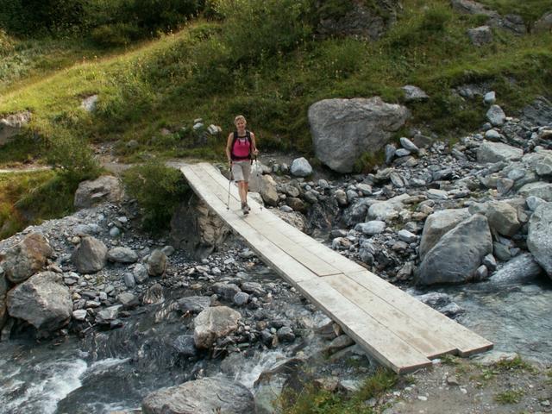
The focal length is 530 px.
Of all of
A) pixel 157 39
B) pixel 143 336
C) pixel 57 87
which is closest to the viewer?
pixel 143 336

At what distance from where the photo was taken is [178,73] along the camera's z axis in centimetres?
2112

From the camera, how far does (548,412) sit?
4.89 m

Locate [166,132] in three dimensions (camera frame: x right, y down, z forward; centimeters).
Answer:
(-380, -258, 1842)

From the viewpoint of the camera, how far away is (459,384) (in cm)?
546

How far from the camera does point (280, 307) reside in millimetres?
9742

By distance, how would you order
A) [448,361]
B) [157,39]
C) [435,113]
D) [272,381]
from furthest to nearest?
[157,39]
[435,113]
[272,381]
[448,361]

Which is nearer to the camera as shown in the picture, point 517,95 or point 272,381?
point 272,381

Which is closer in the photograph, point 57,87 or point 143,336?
point 143,336

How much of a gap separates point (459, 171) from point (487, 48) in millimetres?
8342

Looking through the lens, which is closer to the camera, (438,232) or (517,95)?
(438,232)

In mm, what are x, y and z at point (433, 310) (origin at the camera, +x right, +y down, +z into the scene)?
(2044, 1349, 6922)

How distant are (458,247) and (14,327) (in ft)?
28.6

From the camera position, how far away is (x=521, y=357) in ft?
20.7

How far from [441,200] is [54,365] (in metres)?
8.81

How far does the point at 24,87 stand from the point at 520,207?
21.2 m

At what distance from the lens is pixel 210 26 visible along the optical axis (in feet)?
79.3

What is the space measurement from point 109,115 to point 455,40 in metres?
13.4

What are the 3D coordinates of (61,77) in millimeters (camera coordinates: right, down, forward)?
(-9284, -5623, 23094)

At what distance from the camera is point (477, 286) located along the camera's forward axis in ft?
29.9

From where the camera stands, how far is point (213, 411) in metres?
6.17

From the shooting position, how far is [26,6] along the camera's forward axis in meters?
32.0

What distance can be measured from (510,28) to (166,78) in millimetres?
14145
